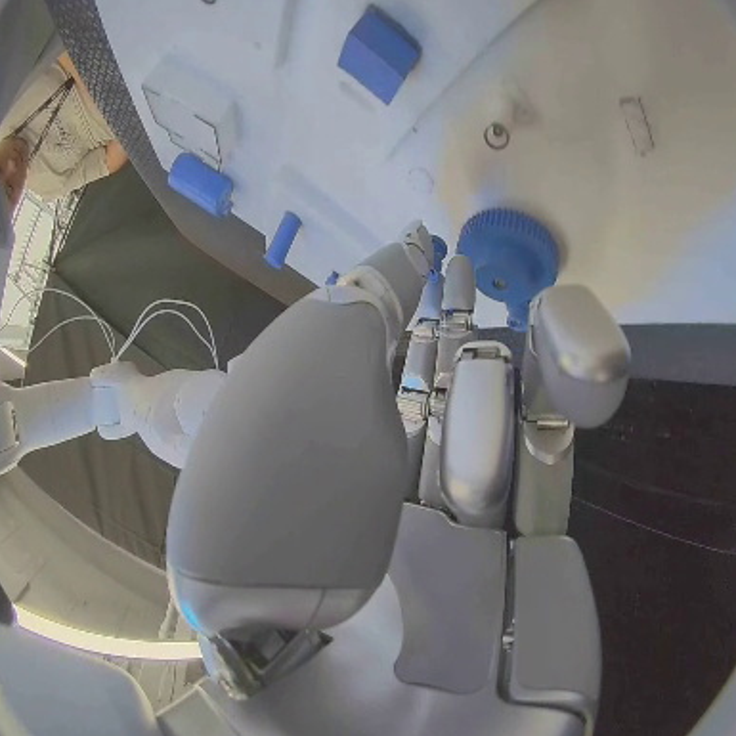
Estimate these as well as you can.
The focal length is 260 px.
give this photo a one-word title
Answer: reaching
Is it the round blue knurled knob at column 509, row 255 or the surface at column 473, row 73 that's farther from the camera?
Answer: The round blue knurled knob at column 509, row 255.
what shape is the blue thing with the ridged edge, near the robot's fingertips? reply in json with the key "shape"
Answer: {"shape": "round"}
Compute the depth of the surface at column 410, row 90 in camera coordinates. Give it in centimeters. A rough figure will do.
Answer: 8cm.
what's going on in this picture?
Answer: a grey robot hand is held out next to a pale surface with several blue parts on it, with a robot arm and a person off to the left.
